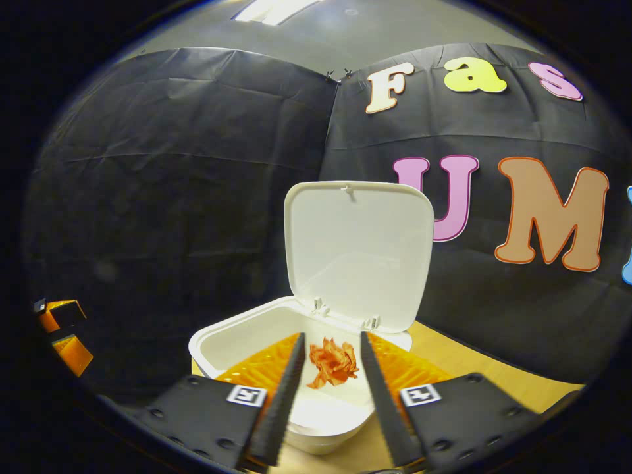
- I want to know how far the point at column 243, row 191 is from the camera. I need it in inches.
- 35.5in, roughly.
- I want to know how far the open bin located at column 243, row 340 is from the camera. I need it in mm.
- The camera is 245mm from the open bin located at column 243, row 340.
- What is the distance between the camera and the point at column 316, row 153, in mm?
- The depth is 1061mm.
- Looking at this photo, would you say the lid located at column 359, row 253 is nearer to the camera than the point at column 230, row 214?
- yes
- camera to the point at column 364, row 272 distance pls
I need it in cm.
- I'd estimate 24.2cm.
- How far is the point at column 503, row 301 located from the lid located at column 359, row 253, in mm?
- About 496mm apart.
